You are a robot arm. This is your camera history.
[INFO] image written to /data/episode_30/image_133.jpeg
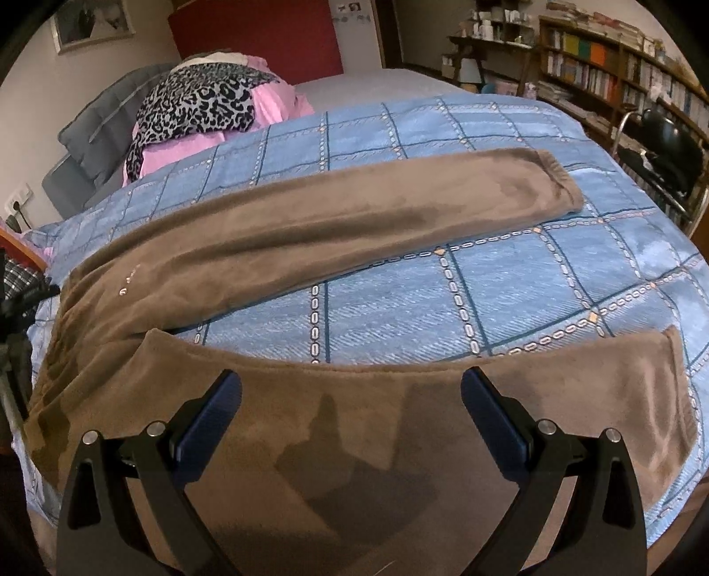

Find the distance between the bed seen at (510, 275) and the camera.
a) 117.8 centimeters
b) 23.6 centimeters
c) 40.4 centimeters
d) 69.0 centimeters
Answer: b)
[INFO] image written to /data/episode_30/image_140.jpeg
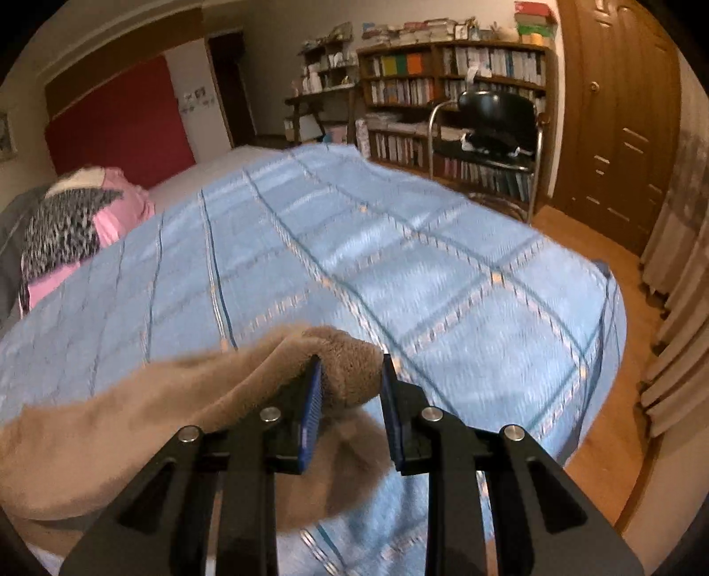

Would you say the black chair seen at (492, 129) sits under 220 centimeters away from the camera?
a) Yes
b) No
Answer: a)
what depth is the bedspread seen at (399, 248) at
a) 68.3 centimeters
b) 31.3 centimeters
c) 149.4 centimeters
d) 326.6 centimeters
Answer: b)
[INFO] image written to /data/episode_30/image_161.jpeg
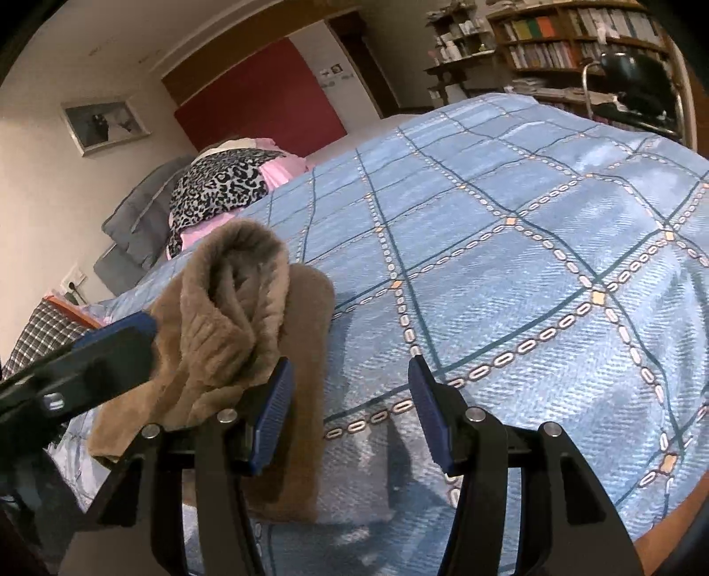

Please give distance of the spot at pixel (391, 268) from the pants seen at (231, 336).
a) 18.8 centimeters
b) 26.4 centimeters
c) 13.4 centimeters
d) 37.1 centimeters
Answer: a)
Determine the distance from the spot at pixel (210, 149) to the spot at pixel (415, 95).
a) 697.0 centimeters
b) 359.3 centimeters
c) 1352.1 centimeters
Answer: b)
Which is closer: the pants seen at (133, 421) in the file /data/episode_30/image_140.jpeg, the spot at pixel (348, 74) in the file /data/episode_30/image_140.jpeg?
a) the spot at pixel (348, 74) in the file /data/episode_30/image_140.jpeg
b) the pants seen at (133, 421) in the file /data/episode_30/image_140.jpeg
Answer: b)
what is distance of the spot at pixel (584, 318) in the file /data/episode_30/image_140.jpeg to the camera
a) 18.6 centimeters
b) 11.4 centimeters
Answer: a)
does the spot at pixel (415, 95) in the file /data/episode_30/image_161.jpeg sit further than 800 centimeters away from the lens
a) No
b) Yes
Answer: a)
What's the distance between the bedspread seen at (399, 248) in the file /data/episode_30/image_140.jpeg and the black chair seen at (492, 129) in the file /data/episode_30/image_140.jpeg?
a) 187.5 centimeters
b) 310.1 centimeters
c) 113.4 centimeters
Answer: c)
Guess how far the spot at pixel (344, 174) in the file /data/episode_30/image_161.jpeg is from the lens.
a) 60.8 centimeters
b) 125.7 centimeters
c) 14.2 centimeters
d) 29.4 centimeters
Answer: a)
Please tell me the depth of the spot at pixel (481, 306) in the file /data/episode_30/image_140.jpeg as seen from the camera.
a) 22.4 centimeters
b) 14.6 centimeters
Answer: a)
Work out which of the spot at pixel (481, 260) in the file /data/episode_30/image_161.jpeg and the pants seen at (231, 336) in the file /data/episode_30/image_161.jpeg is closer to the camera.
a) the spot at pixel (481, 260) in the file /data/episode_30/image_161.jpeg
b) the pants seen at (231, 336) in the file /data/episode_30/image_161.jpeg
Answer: b)
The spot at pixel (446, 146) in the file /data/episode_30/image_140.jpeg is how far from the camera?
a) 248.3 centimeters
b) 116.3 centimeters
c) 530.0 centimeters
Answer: b)
